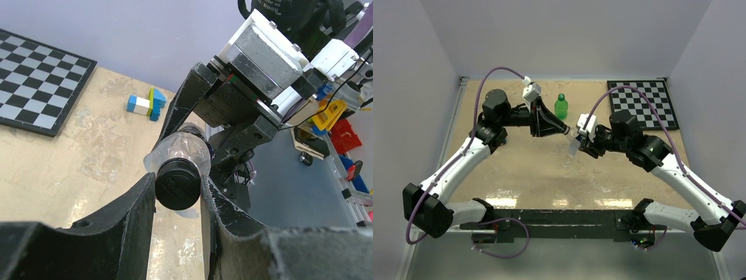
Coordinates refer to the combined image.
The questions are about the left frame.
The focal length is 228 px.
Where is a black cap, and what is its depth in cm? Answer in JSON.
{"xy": [178, 185], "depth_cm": 15.4}
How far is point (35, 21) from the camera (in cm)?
64.6
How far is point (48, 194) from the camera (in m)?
0.43
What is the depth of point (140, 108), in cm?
63.8
